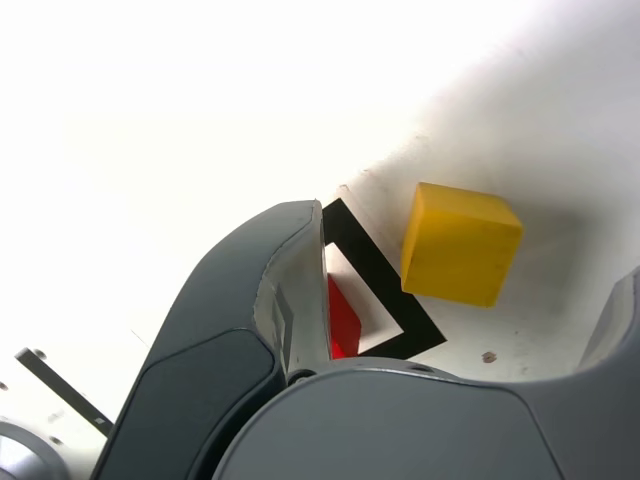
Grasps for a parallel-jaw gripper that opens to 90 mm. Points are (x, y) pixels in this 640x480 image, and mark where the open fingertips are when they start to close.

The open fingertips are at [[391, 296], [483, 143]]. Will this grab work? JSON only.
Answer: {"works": true}

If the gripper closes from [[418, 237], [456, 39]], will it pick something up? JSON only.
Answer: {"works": false, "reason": "finger_hits_object"}

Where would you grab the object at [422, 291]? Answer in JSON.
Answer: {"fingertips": [[363, 206], [543, 249]]}

